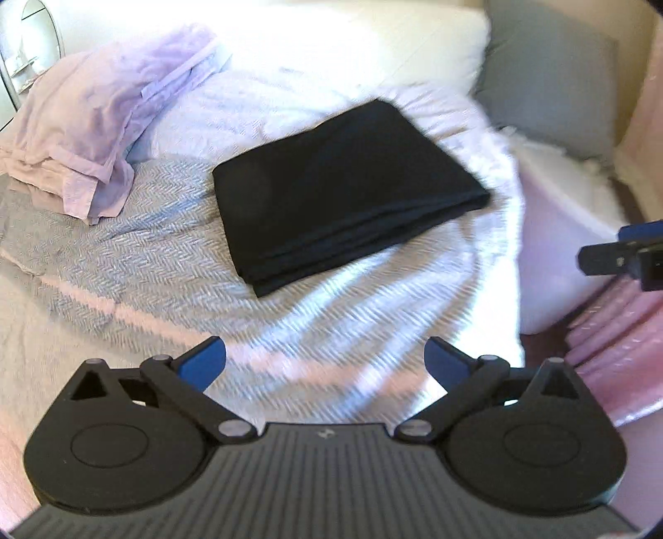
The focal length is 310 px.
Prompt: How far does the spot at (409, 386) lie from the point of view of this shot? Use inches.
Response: 10.3 inches from the camera.

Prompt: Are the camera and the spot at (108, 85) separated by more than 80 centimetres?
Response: no

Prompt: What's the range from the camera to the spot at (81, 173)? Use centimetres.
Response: Somewhere near 37.2 centimetres.

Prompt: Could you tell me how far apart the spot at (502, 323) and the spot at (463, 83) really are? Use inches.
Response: I get 19.3 inches.

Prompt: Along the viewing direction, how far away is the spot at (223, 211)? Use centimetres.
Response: 40.1 centimetres from the camera.

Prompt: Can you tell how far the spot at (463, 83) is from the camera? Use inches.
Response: That's 19.4 inches.

